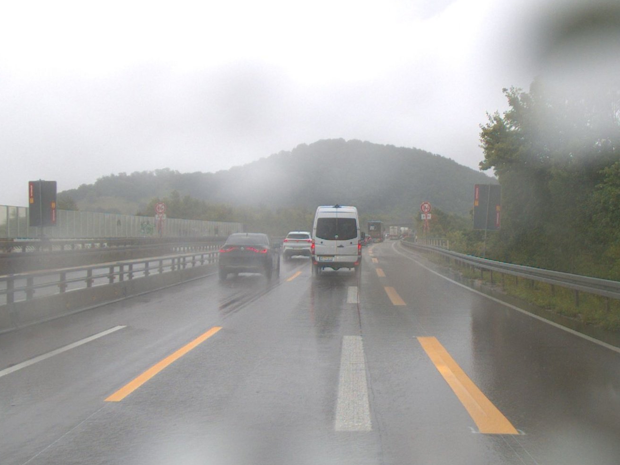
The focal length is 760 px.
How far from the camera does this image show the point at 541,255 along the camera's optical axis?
34.0 meters

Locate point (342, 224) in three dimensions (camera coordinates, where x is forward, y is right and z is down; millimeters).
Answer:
(28739, 1237, -305)

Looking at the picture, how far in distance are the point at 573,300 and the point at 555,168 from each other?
1375cm

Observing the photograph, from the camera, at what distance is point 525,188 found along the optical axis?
35609mm

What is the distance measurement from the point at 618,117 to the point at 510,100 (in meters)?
4.79

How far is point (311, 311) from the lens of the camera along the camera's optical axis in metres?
28.8

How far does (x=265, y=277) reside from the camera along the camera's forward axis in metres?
25.0

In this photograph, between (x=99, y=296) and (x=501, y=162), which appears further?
(x=501, y=162)

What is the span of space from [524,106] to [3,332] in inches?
1194

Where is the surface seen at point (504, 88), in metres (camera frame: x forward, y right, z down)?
(34.45, 8.96, -6.32)

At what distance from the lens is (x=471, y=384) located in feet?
26.8

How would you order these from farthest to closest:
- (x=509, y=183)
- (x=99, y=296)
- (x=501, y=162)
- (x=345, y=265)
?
1. (x=509, y=183)
2. (x=501, y=162)
3. (x=345, y=265)
4. (x=99, y=296)

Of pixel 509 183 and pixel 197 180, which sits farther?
pixel 197 180

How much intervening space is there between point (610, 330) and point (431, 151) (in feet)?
134

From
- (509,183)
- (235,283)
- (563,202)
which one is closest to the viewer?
(235,283)

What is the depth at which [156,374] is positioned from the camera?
8977 millimetres

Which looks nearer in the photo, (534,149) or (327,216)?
(327,216)

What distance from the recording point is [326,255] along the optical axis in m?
28.9

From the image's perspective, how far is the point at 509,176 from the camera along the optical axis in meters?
37.9

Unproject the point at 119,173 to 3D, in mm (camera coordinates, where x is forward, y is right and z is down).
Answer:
(52311, -12758, -3803)

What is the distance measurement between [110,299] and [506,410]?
11.3 m

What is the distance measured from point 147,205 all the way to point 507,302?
3810cm

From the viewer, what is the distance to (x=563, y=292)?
18201mm
